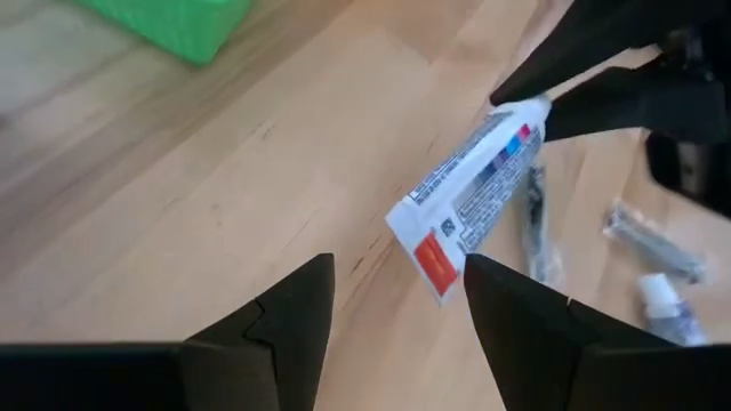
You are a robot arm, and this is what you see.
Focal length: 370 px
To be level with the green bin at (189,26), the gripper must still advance 7.8 cm.
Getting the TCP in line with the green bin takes 8.7 cm left and 7.5 cm up.
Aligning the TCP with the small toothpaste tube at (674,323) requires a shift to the right.
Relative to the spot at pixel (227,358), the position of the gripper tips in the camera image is higher.
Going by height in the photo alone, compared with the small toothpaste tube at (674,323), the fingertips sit higher.
